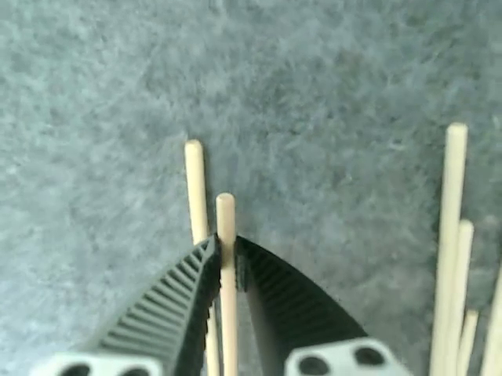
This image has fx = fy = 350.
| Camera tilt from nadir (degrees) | 29° |
